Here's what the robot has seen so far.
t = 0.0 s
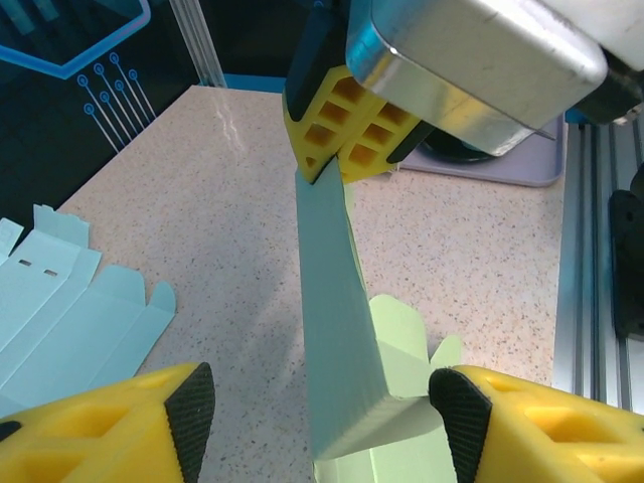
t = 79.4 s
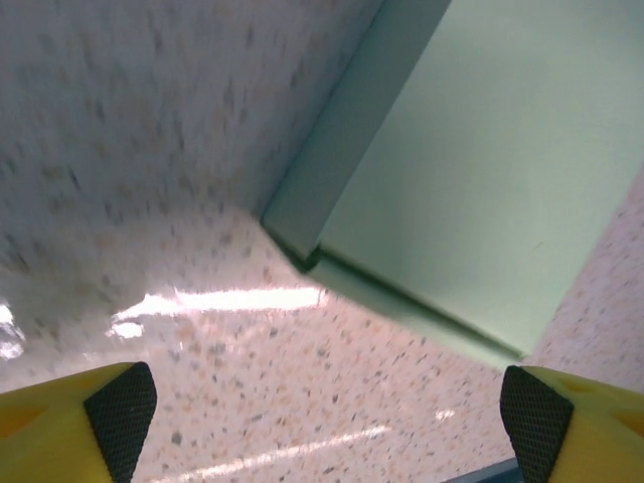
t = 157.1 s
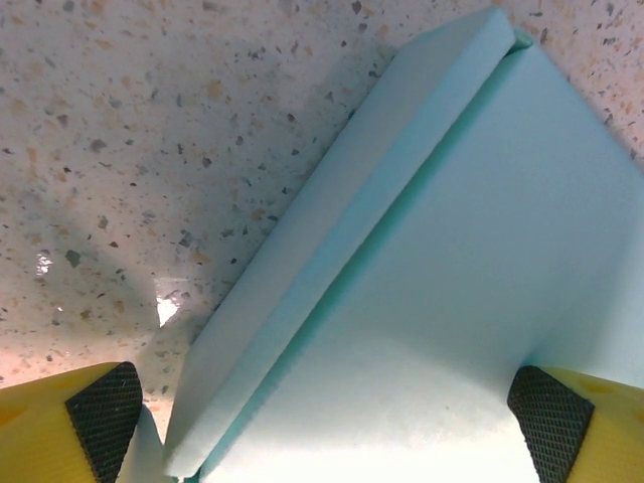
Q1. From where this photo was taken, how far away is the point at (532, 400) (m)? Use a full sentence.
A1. Seen from the camera, the point at (532, 400) lies at a depth of 0.086 metres.

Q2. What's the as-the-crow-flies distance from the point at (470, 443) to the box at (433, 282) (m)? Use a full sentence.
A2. Taking depth into account, the point at (470, 443) and the box at (433, 282) are 0.049 metres apart.

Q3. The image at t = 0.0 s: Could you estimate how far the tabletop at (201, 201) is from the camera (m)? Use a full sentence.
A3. The distance between the lens and the tabletop at (201, 201) is 0.576 metres.

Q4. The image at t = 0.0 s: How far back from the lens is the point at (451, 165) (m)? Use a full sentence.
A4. The point at (451, 165) lies at roughly 0.539 metres from the camera.

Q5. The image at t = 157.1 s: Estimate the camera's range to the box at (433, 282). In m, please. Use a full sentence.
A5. The camera is separated from the box at (433, 282) by 0.079 metres.

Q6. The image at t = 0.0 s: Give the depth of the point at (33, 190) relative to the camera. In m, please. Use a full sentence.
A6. The estimated depth of the point at (33, 190) from the camera is 0.580 metres.

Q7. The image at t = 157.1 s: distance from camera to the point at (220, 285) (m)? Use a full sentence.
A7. From where the picture was taken, the point at (220, 285) is about 0.108 metres away.

